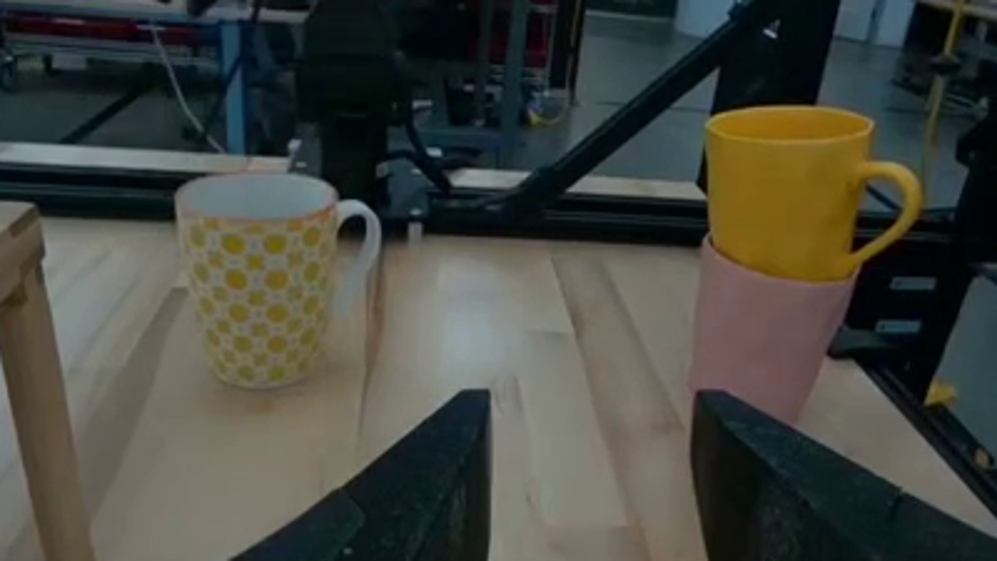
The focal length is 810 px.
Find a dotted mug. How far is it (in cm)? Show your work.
Location: (270, 275)
Opposite edges: (279, 175), (279, 387)
Span in the image = 387 − 175 = 212 px
Real span ≈ 12.2 cm
Depth = focal length × real span / span in the image = 810 × 12.2 / 212 = 46.6 cm
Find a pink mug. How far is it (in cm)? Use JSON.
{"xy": [771, 332], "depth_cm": 45.1}
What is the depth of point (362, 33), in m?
0.60
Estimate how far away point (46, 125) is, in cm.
323.4
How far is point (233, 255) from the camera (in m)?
0.41
